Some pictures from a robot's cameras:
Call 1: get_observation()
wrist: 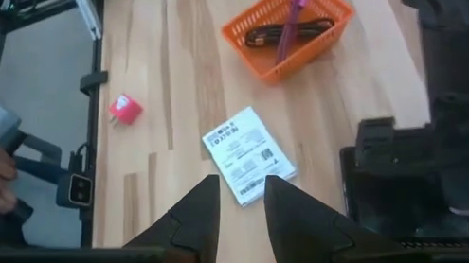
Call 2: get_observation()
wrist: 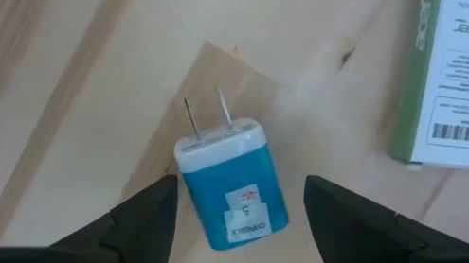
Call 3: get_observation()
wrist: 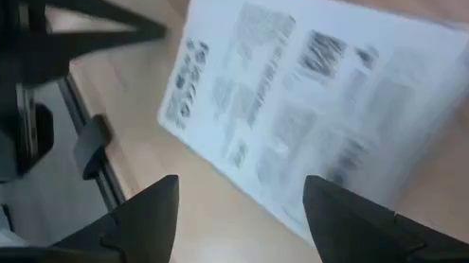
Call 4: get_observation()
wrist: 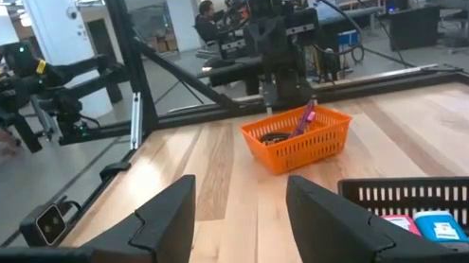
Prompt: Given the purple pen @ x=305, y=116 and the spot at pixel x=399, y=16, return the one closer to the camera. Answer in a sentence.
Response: That's the purple pen @ x=305, y=116.

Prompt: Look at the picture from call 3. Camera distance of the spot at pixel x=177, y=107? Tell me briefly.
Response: Roughly 0.185 meters.

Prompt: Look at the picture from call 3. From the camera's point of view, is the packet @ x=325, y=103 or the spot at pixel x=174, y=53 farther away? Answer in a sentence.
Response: The spot at pixel x=174, y=53, it's more distant.

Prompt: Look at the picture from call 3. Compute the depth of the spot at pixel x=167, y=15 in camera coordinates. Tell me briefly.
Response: Somewhere near 0.187 meters.

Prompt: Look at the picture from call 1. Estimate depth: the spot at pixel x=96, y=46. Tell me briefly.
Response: 0.595 meters, roughly.

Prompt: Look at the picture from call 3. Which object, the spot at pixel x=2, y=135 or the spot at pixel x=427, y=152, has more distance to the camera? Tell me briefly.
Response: The spot at pixel x=2, y=135, by depth.

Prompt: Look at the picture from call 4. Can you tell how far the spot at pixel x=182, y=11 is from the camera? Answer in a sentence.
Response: The depth is 3.442 meters.

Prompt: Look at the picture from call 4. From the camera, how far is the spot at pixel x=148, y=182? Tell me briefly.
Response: About 0.535 meters from the camera.

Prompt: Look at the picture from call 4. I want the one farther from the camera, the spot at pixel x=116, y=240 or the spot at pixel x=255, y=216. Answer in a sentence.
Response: I think the spot at pixel x=255, y=216.

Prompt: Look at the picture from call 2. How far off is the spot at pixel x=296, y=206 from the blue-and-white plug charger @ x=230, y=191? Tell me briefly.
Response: ~0.055 meters

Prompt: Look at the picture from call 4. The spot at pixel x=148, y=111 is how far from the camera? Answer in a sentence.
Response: The depth is 0.785 meters.

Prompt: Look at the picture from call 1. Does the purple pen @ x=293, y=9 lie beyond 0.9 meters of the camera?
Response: no

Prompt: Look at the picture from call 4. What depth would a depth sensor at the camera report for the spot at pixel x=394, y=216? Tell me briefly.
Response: About 0.305 meters from the camera.

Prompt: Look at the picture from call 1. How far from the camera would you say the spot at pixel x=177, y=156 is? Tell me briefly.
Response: Somewhere near 0.466 meters.

